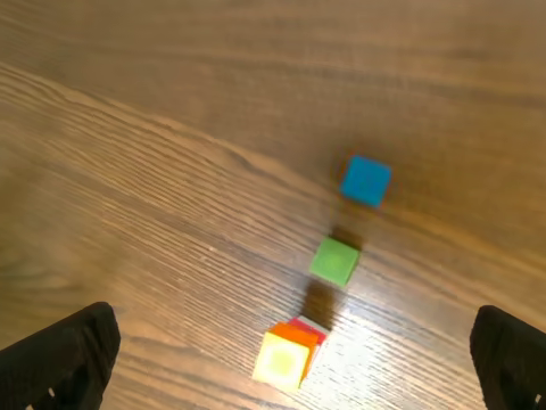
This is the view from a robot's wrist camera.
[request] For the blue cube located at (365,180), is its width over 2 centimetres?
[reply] yep
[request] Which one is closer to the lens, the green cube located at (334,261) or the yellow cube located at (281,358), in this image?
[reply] I'd say the yellow cube.
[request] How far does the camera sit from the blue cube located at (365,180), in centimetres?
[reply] That's 25.5 centimetres.
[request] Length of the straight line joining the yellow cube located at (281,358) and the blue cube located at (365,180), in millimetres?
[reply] My estimate is 126 millimetres.
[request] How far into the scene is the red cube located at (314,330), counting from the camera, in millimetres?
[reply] 242 millimetres.
